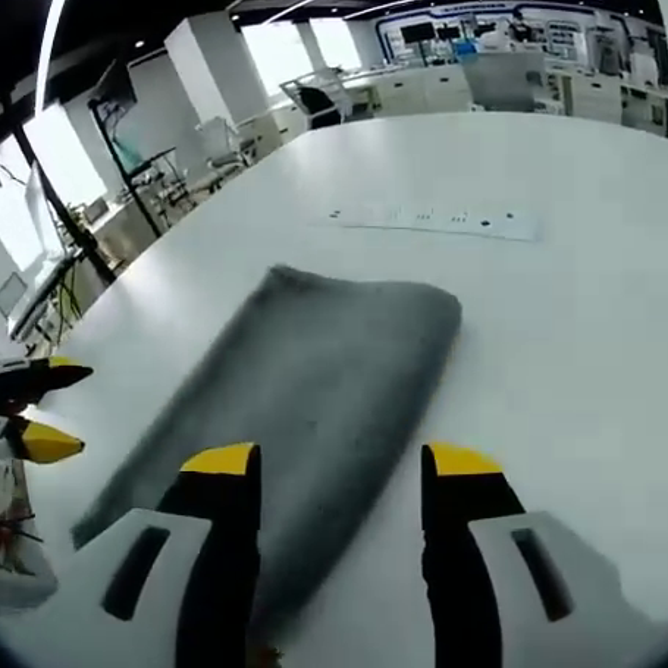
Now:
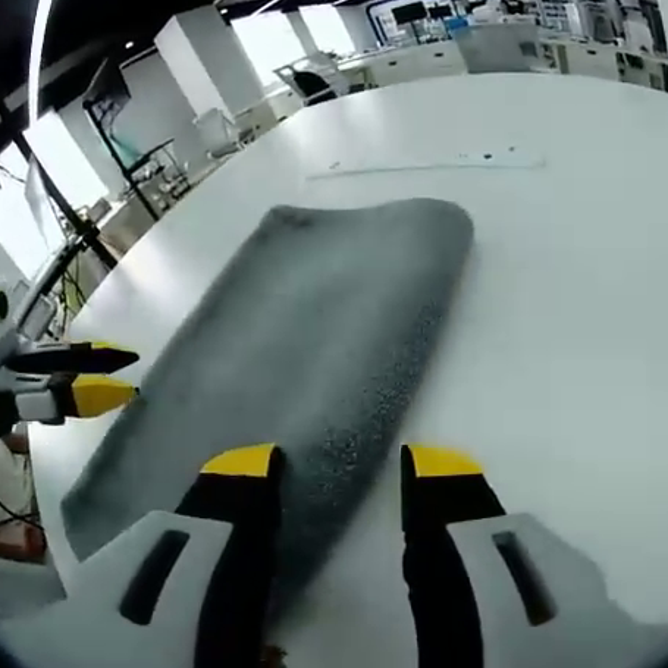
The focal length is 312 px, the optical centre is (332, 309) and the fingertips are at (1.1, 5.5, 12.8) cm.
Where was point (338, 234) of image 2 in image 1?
[335, 305]
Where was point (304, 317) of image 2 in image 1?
[300, 394]
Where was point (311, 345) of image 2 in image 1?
[302, 424]
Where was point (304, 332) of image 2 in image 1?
[296, 409]
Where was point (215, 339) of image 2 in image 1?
[216, 403]
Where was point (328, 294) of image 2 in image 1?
[323, 372]
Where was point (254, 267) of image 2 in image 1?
[253, 331]
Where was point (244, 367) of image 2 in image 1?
[241, 430]
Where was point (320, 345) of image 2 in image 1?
[310, 425]
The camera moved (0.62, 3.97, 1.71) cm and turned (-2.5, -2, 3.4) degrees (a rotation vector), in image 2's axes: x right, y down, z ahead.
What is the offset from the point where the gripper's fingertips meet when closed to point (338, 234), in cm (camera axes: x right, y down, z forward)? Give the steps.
Match in image 1: (335, 305)
Lens distortion: small
Corrected for the turn = (335, 305) rotated by (2.5, 2, -3.4) degrees = (345, 291)
Disparity in y = 291 - 234 = 57 px
Pixels from centre = 291 - 309 = -18 px
Depth = (focal length × move down - pixels from centre × move ahead) / disparity = (312 × 3.97 - (-18) × 1.71) / 57 = (1238.64 - (-30.78)) / 57 = 1269.42 / 57 = 22.3 cm
Right of the camera = (x - centre x) × depth / focal length = (338 - 332) × 22.3 / 312 = 0.4 cm
Down from the camera = (y - centre y) × depth / focal length = (234 - 309) × 22.3 / 312 = -5.4 cm
Offset = (right, down, depth) - fingertips = (0.4, -5.4, 22.3) - (1.1, 5.5, 12.8) = (-0.7, -10.9, 9.5) cm
Between the fingers? no
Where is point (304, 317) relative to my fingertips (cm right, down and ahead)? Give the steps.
Match in image 1: (300, 394)
Lens distortion: small
Corrected for the turn = (300, 394) rotated by (2.5, 2, -3.4) degrees = (316, 381)
Disparity in y = 381 - 317 = 64 px
Pixels from centre = 381 - 309 = 72 px
Depth = (focal length × move down - pixels from centre × move ahead) / disparity = (312 × 3.97 - 72 × 1.71) / 64 = (1238.64 - 123.12) / 64 = 1115.52 / 64 = 17.4 cm
Right of the camera = (x - centre x) × depth / focal length = (304 - 332) × 17.4 / 312 = -1.6 cm
Down from the camera = (y - centre y) × depth / focal length = (317 - 309) × 17.4 / 312 = 0.4 cm
Offset = (right, down, depth) - fingertips = (-1.6, 0.4, 17.4) - (1.1, 5.5, 12.8) = (-2.7, -5.1, 4.6) cm
Between the fingers? no
